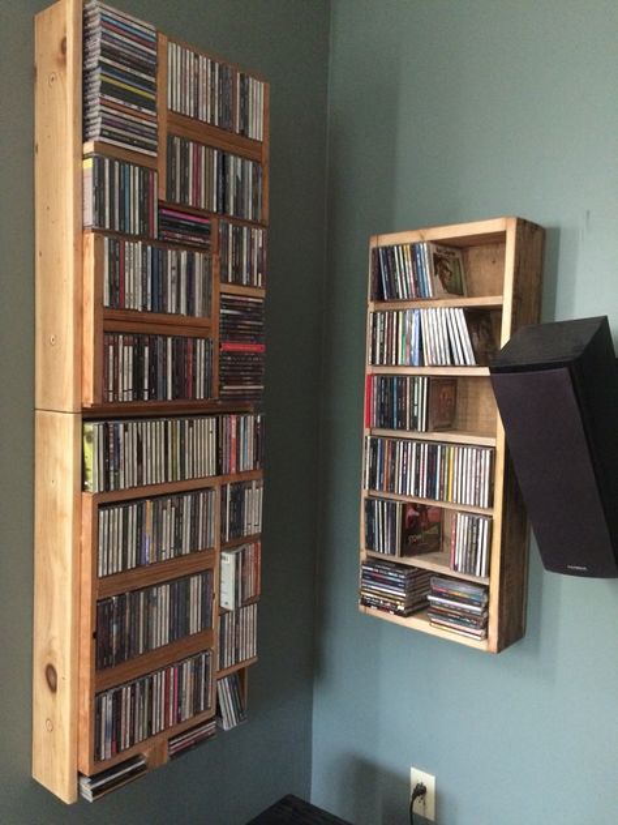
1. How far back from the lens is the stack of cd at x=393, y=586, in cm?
about 221 cm
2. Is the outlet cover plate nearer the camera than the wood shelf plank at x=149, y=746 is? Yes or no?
no
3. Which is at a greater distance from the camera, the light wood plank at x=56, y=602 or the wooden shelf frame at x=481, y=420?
the wooden shelf frame
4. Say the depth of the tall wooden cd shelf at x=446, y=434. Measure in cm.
about 213 cm
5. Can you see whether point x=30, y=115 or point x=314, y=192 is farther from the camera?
point x=314, y=192
